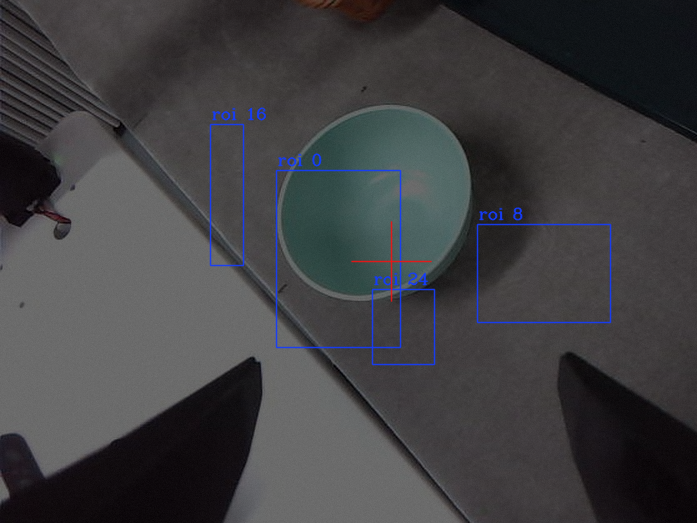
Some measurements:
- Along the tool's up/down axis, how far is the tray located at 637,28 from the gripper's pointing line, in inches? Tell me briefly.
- Around 2.6 in up, I think.
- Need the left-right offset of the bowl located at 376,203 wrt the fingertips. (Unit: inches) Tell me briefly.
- Estimate: 0.9 in to the left.
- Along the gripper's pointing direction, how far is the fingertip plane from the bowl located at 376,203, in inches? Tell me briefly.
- Something like 10.1 in.
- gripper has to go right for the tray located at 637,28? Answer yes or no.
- yes
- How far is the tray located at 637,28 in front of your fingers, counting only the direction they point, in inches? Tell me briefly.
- Roughly 10.7 in ahead of the tips.
